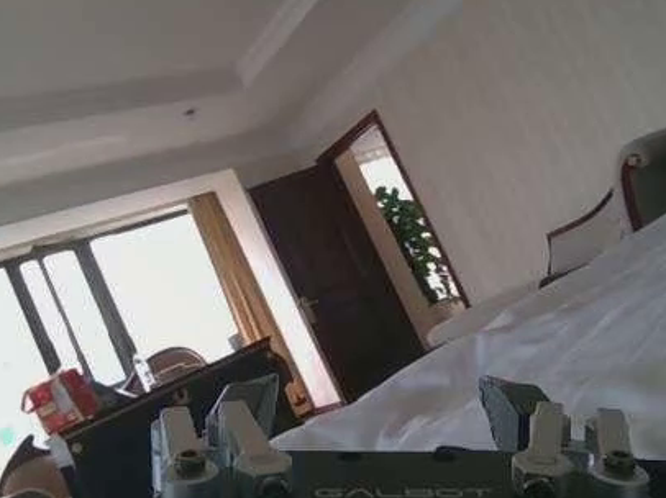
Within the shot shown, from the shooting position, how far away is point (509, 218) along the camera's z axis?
4290 mm

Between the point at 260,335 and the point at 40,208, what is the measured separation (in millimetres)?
1947

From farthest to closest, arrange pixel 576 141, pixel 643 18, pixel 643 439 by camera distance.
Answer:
pixel 576 141 → pixel 643 18 → pixel 643 439

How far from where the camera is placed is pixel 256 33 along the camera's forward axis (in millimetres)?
3979

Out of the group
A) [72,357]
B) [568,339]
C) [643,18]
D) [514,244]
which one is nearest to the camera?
[568,339]

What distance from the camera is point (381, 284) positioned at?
17.819 ft

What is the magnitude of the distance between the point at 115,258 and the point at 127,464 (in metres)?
2.709

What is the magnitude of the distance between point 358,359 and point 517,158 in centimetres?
204.0

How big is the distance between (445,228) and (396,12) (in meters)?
1.563

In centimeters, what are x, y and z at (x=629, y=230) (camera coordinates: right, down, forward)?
(139.0, -8.8, 297.1)

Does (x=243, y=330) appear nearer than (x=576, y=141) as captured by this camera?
No

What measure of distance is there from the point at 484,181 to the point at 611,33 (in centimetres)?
125.1

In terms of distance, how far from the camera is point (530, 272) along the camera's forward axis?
428.0cm

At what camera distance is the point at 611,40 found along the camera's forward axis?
3465 mm

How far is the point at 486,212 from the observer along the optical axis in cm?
441.9

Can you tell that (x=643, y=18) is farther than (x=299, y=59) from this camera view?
No

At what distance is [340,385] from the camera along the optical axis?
4.973m

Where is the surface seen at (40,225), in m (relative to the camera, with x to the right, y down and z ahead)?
(-1.993, -0.161, 4.420)

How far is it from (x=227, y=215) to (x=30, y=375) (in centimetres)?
193.4

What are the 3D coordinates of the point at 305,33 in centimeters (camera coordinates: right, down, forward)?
(-16.6, -133.9, 399.5)

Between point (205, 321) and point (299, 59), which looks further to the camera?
point (205, 321)

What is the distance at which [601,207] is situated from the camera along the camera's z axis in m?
3.693

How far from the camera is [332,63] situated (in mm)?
4661
